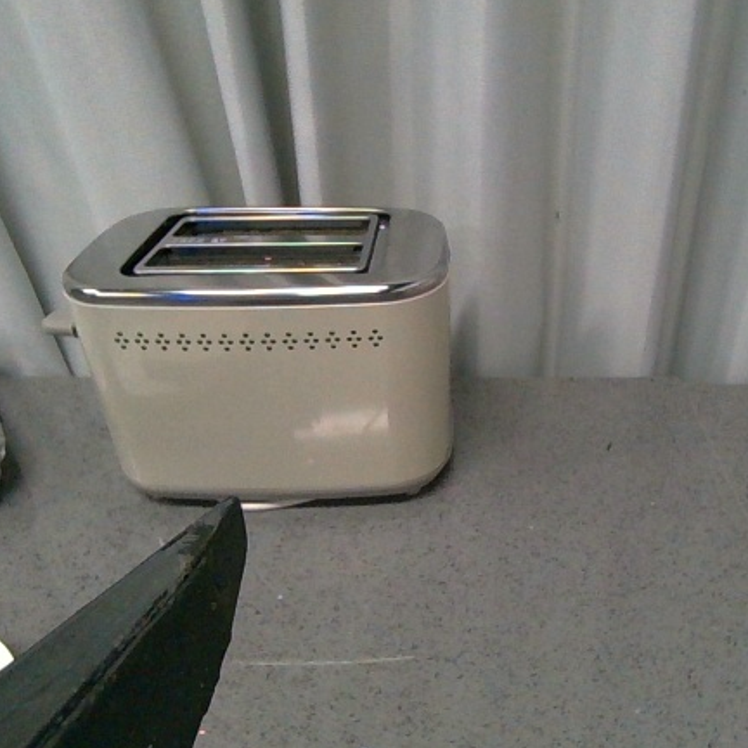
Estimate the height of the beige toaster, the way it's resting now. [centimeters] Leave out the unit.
18.7
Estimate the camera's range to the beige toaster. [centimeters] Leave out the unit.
43.7
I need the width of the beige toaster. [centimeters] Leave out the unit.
23.6
